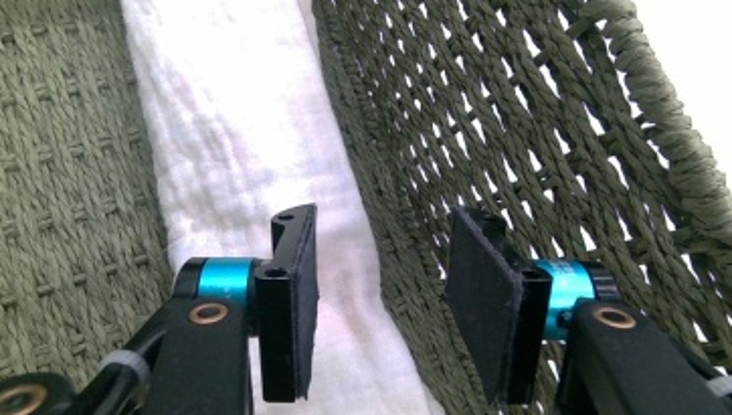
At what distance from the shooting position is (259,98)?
0.507 ft

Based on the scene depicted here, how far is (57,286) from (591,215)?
171 millimetres

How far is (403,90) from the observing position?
0.177 meters

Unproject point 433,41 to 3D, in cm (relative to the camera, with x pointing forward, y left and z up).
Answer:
(15.4, -2.3, 5.7)

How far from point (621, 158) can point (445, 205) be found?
7.5 centimetres

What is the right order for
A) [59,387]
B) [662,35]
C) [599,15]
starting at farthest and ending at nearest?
[662,35] → [599,15] → [59,387]

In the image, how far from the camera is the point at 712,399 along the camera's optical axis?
0.055 meters

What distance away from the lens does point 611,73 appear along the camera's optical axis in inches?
4.11

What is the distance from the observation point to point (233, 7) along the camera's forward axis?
0.159 meters

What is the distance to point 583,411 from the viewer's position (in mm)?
71

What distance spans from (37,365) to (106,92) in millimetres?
105

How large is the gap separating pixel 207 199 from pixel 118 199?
0.136 ft

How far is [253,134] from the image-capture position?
15.1cm

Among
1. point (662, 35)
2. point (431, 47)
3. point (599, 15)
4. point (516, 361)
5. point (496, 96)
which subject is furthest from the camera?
point (662, 35)

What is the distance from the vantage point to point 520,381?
0.076 metres

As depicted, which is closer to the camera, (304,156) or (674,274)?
(674,274)

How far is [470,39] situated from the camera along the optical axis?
0.139 meters

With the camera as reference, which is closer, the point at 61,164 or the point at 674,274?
the point at 674,274

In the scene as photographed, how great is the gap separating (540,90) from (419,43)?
0.181 feet

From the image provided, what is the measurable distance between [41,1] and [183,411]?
0.651 ft

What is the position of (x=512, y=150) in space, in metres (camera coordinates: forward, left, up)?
(0.136, -0.044, 0.017)

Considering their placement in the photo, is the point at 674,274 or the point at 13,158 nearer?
the point at 674,274

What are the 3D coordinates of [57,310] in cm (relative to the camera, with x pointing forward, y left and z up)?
(14.3, 10.7, -3.6)
